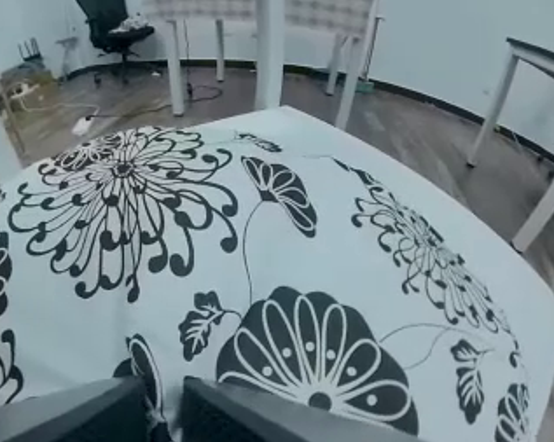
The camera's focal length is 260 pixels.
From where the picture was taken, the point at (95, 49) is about 2388 millimetres away.
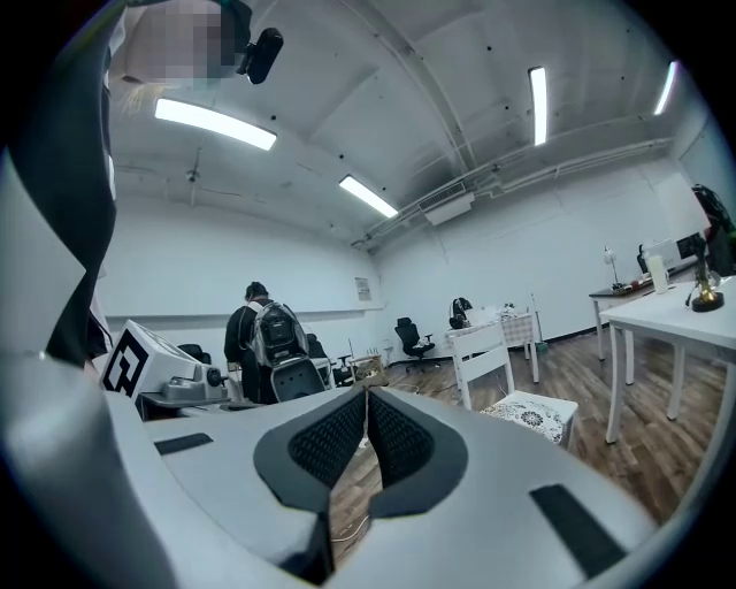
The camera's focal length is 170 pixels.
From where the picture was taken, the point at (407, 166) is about 2522 millimetres away.
